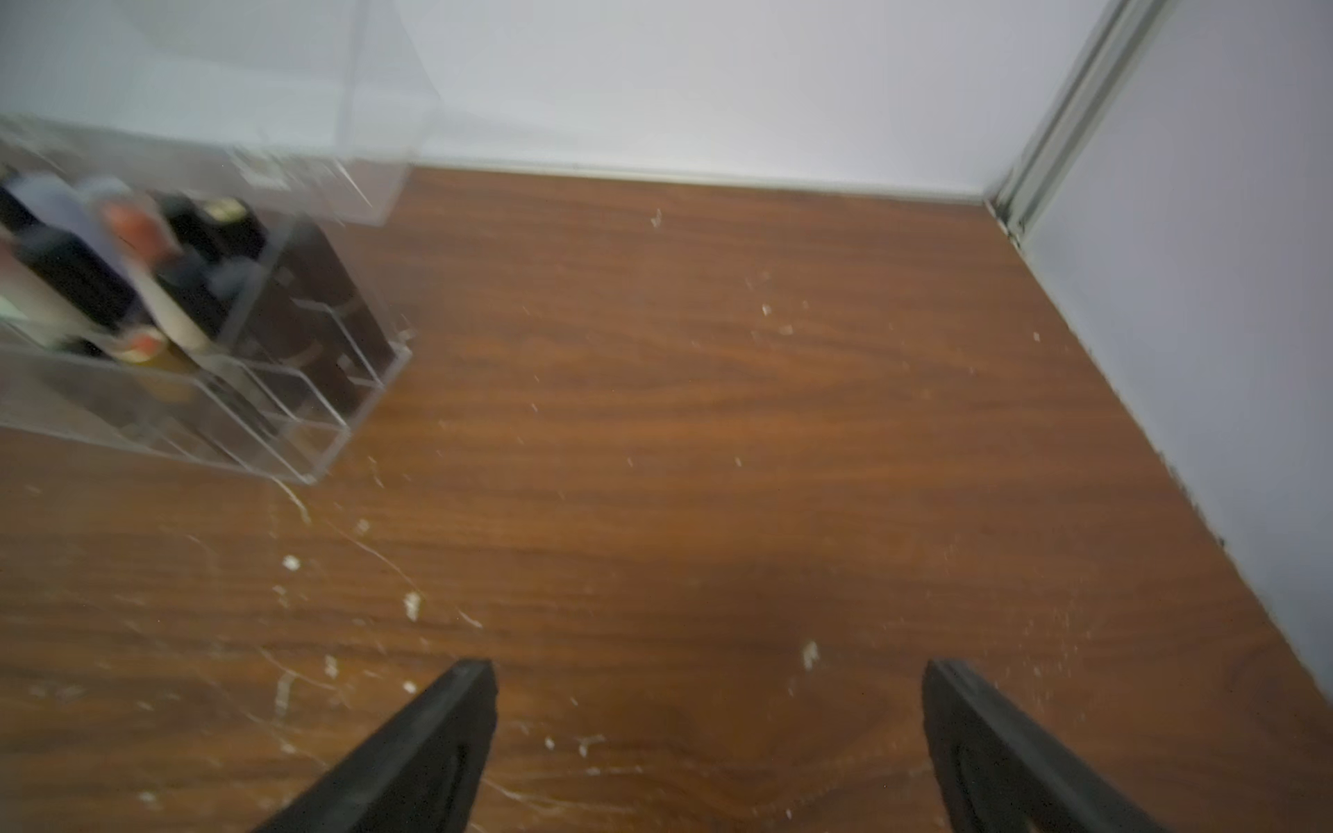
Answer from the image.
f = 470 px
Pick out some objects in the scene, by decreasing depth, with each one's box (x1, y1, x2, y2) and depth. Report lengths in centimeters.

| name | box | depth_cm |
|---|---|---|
| cosmetic bottle | [275, 218, 396, 378] | 22.1 |
| cosmetic bottle | [198, 199, 268, 262] | 21.0 |

